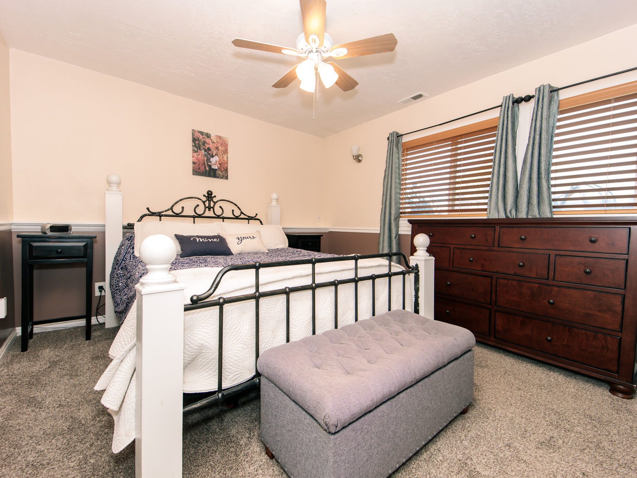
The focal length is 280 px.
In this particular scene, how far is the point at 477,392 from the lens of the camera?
5.57 feet

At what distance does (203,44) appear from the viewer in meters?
2.23

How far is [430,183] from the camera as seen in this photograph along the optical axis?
324 centimetres

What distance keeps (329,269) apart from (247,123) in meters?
2.83

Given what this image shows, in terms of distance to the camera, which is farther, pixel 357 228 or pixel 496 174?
pixel 357 228

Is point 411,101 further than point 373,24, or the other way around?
point 411,101

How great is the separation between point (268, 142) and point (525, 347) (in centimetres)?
355

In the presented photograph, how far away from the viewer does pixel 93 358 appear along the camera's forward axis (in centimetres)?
199

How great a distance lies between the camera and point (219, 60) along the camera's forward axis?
243 cm

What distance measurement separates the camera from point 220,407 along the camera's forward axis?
1.52m

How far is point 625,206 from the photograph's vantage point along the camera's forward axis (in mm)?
2049

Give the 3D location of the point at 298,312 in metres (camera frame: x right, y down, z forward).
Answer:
(-0.10, 0.38, 1.43)

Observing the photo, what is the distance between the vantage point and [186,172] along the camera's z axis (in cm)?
321

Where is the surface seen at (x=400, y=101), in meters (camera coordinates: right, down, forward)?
(0.93, -1.57, 3.24)

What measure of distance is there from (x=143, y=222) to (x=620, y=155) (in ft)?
12.7

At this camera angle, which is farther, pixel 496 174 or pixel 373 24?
pixel 496 174

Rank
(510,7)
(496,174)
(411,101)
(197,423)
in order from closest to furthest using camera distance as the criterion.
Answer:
1. (197,423)
2. (510,7)
3. (496,174)
4. (411,101)

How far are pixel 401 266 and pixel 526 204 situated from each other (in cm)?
128

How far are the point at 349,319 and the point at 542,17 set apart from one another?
7.88ft

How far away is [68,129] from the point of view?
2552 mm

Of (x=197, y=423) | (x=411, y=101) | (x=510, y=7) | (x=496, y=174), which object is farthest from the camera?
(x=411, y=101)

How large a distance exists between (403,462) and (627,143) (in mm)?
2598

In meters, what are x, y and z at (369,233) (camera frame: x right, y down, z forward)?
(0.70, -0.08, 3.89)
